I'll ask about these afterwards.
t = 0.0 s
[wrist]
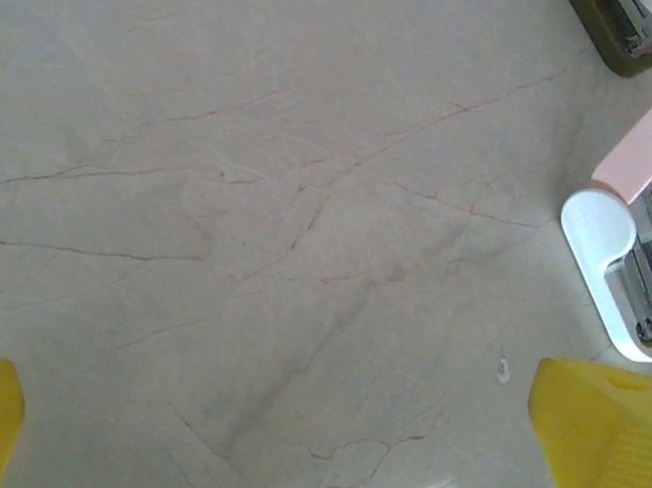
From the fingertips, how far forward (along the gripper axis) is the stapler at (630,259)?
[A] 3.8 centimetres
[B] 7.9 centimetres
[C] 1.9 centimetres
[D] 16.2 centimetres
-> B
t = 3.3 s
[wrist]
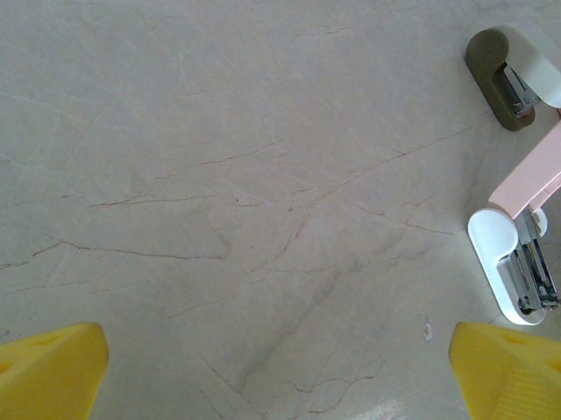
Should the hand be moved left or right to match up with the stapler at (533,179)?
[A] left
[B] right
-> B
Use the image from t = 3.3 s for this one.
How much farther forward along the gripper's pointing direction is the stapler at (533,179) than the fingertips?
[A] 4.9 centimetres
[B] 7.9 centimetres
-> B
